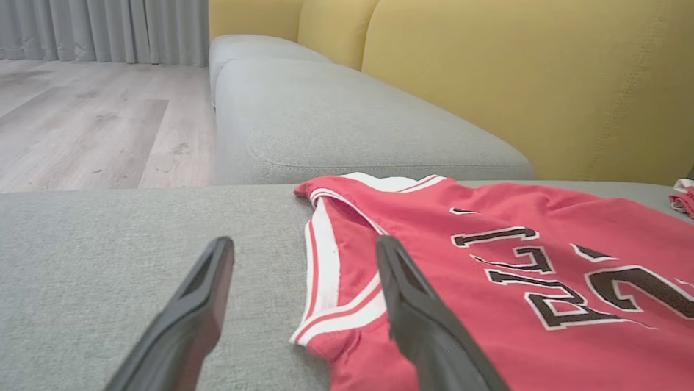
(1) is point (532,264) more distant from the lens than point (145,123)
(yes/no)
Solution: No.
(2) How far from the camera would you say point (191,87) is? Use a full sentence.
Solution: From the lens, point (191,87) is about 2.4 metres away.
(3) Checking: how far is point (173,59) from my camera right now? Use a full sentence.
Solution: Point (173,59) sits 3.1 metres from the camera.
